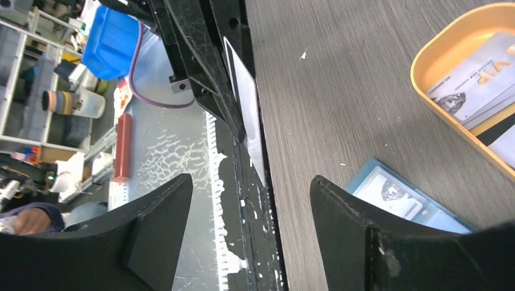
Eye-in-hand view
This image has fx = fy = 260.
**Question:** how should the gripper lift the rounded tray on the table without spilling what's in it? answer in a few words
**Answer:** grip the rim, keep it level

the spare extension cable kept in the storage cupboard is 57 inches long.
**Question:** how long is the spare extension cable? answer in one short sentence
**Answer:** the spare extension cable is 57 inches long.

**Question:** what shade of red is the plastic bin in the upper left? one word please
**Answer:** blue

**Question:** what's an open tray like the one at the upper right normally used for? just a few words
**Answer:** holding small items together

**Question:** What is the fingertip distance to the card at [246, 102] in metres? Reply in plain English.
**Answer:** Right now, the card at [246, 102] is 0.055 m from the gripper tips.

